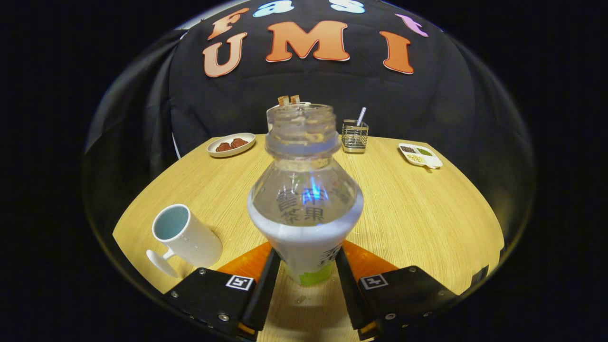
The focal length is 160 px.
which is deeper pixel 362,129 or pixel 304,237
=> Pixel 362,129.
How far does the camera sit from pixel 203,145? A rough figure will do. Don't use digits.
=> Fifty-nine centimetres.
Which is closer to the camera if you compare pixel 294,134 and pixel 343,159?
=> Pixel 294,134.
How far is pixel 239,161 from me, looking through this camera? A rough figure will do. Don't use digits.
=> Forty-three centimetres.
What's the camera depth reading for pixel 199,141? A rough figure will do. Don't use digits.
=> Seventy-seven centimetres.
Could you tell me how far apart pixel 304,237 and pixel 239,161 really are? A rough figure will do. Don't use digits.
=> Forty-two centimetres.
